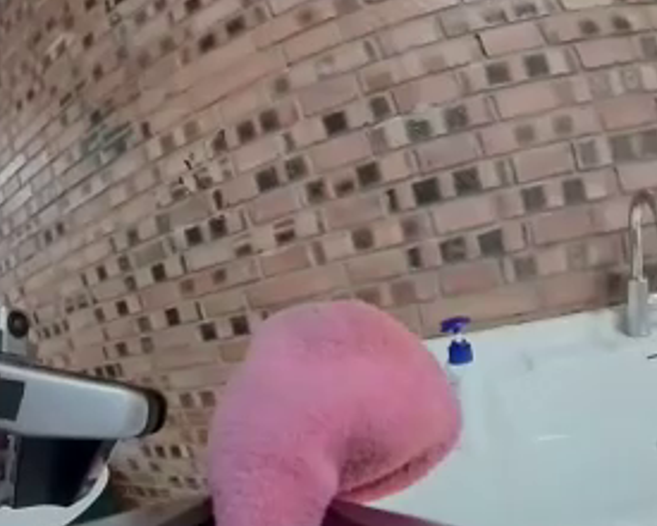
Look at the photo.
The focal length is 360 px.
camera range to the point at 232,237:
82.4 cm
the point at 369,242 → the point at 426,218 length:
12.2 cm
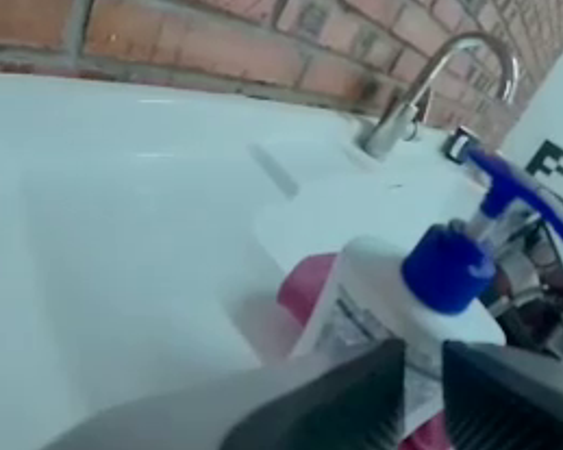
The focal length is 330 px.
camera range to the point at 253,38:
32.6 cm
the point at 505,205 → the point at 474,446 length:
8.3 cm
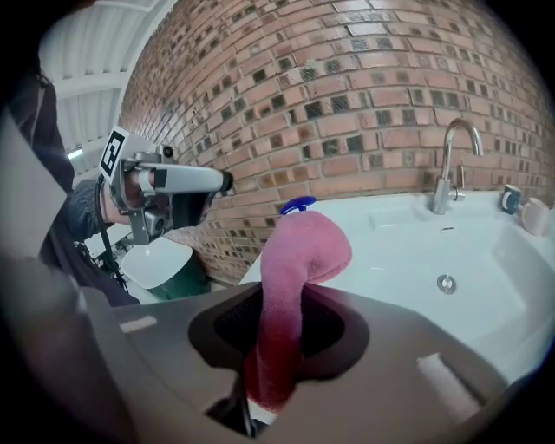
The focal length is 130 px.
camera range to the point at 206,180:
11.8 cm
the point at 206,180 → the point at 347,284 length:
33.3 cm
